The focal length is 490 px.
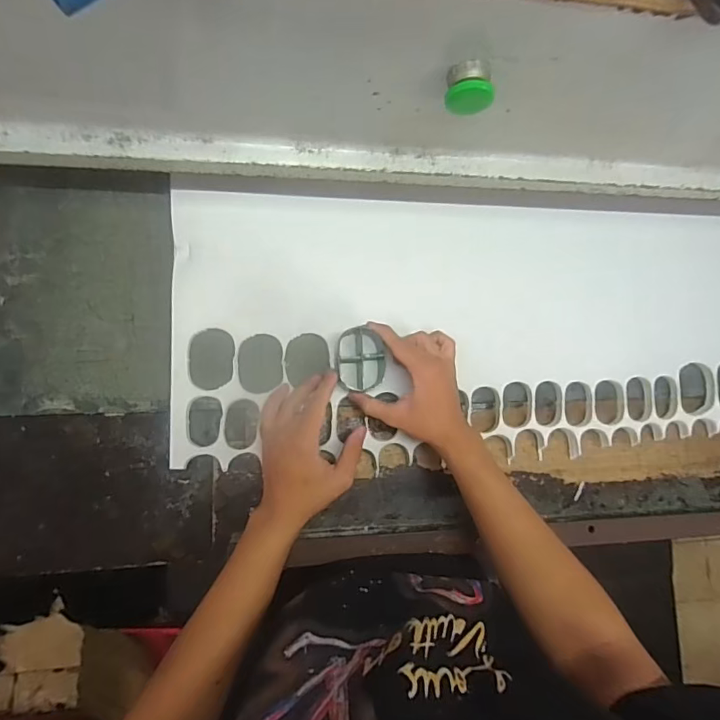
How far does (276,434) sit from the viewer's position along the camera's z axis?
19.88 inches

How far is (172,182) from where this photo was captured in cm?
54.3

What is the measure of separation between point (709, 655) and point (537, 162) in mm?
1892

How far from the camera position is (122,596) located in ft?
4.549

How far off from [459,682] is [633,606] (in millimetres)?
1615

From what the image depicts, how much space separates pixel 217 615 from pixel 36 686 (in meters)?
1.438

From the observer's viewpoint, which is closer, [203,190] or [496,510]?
[496,510]

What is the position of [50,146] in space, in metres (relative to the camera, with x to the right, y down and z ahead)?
(-0.287, -0.198, 0.453)

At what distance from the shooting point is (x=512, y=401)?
619mm

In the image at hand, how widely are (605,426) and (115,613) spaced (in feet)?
4.700

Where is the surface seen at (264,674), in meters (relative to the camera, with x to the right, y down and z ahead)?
(-0.068, 0.225, 0.350)

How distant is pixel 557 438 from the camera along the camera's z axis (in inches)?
24.26

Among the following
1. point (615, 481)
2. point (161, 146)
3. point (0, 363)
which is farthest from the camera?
point (615, 481)

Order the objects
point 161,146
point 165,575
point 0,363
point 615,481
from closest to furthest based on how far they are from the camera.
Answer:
point 161,146 < point 0,363 < point 615,481 < point 165,575

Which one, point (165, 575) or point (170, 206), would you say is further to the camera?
point (165, 575)

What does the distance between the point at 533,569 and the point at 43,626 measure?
1.515m

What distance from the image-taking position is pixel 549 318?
674 mm

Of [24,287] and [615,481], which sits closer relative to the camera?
[24,287]

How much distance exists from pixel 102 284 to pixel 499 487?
1.575 feet

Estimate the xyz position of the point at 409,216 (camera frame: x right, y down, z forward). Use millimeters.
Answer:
(65, -186, 633)

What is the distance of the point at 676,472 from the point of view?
63.7cm

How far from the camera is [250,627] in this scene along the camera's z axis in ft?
1.427

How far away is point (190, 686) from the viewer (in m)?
0.395
